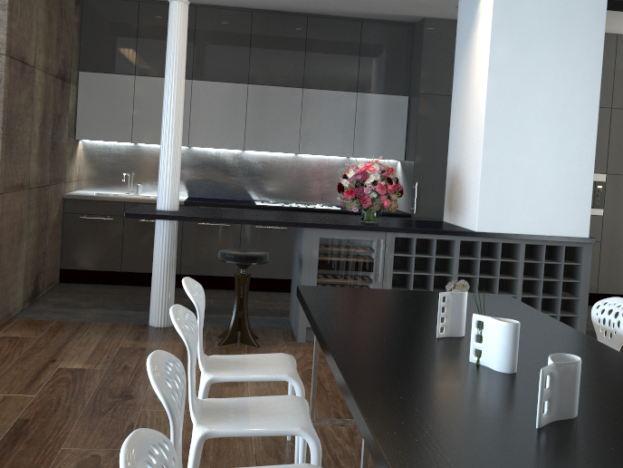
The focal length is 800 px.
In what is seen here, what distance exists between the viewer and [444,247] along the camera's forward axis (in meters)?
6.64

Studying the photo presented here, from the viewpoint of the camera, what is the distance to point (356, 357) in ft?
9.44

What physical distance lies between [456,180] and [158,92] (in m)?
3.50

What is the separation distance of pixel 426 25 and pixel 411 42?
0.44 metres

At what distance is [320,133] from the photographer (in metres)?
8.77

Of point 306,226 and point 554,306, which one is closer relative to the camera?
point 306,226

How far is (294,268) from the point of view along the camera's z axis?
6.90 metres

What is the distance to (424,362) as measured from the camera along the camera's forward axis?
9.41 feet

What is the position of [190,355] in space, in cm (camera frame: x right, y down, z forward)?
(-43, 43, 288)

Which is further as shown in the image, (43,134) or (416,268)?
(43,134)

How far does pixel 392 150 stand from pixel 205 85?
217cm

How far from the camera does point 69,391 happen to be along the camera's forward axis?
186 inches

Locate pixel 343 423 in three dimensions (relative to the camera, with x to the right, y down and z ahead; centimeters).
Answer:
(18, 102, 441)

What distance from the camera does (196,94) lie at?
28.2ft

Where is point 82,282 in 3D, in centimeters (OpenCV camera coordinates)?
(-233, 49, 829)

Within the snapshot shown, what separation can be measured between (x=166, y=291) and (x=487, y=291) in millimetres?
2597

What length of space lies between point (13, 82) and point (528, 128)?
13.0ft

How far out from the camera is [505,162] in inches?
247

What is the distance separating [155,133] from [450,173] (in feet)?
10.9

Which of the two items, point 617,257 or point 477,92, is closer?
point 477,92

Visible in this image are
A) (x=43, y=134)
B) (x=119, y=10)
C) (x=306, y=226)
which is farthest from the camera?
(x=119, y=10)

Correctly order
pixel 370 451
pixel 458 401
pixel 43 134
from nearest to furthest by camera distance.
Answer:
pixel 370 451, pixel 458 401, pixel 43 134

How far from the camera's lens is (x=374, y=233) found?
20.5 ft
